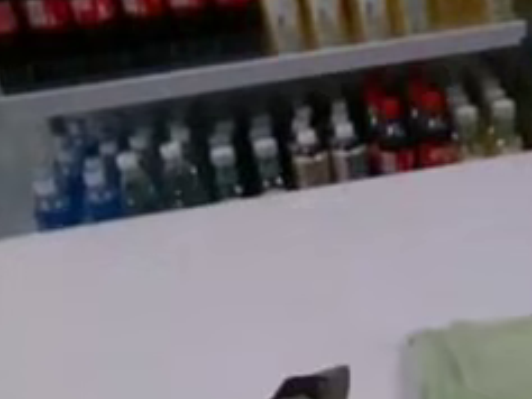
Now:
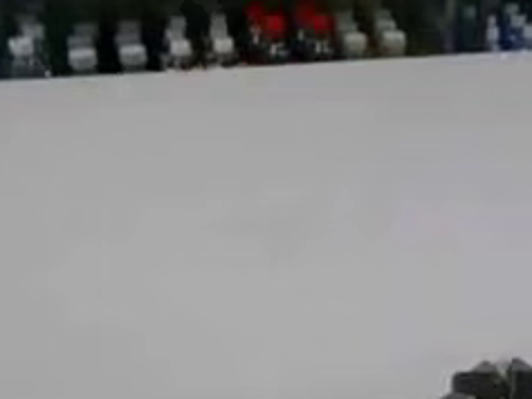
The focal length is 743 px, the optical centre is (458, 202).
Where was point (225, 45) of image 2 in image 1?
[346, 131]
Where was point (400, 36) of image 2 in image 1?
[509, 104]
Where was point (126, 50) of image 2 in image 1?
[260, 144]
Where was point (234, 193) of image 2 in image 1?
[341, 313]
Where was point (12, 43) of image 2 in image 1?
[163, 149]
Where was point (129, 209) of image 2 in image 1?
[251, 334]
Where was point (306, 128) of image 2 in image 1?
[405, 240]
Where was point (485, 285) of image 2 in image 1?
out of view
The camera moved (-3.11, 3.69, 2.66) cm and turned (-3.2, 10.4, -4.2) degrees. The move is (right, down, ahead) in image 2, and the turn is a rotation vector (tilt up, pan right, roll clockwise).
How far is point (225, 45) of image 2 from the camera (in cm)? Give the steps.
Match in image 1: (346, 131)
Lens distortion: small
Corrected for the turn = (346, 131) rotated by (3.2, -10.4, 4.2) degrees = (209, 71)
Parallax in y = 71 - 45 = 26 px
Pixels from centre = 71 - 202 = -131 px
Depth = (focal length * move down - pixels from centre * move ahead) / parallax = (743 * 3.69 - (-131) * 2.66) / 26 = (2741.67 - (-348.46)) / 26 = 3090.13 / 26 = 118.9 cm
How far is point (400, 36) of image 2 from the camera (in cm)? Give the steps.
Match in image 1: (509, 104)
Lens distortion: small
Corrected for the turn = (509, 104) rotated by (3.2, -10.4, 4.2) degrees = (382, 60)
Parallax in y = 60 - 36 = 24 px
Pixels from centre = 60 - 202 = -142 px
Depth = (focal length * move down - pixels from centre * move ahead) / parallax = (743 * 3.69 - (-142) * 2.66) / 24 = (2741.67 - (-377.72)) / 24 = 3119.39 / 24 = 130.0 cm
